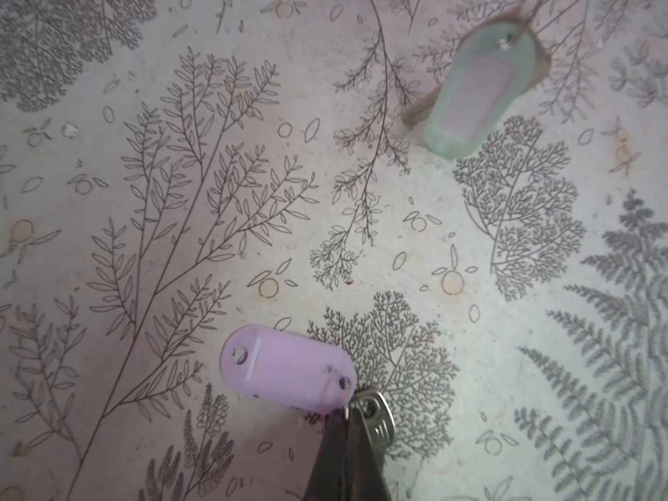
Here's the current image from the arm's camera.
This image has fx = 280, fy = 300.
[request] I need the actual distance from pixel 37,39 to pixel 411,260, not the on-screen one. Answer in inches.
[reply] They're about 7.2in apart.
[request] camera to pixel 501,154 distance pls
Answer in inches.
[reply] The camera is 4.7in from pixel 501,154.
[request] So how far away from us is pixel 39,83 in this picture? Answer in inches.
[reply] It's about 5.0in away.
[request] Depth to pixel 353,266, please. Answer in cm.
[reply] It's roughly 11.1cm from the lens.
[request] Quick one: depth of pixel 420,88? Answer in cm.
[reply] About 12.6cm from the camera.
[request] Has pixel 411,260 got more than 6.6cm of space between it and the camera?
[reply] Yes
